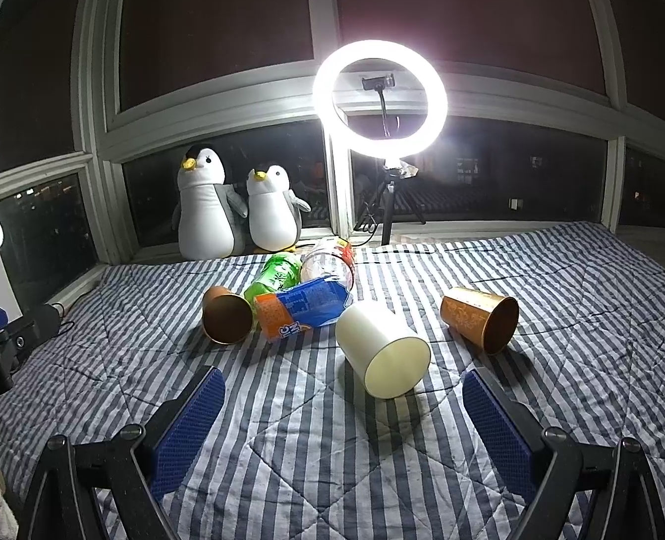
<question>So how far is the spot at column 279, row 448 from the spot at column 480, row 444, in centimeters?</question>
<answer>Roughly 19 centimeters in a straight line.</answer>
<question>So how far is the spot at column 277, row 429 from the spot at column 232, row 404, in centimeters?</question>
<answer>Roughly 7 centimeters in a straight line.</answer>
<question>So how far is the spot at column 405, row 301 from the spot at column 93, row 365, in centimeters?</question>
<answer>Roughly 51 centimeters in a straight line.</answer>
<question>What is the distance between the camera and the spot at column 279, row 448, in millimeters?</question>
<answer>The spot at column 279, row 448 sits about 245 millimeters away.</answer>
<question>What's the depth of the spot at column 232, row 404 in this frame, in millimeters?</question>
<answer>It's about 299 millimeters away.</answer>
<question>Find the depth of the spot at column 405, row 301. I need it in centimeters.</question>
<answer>Maybe 46 centimeters.</answer>
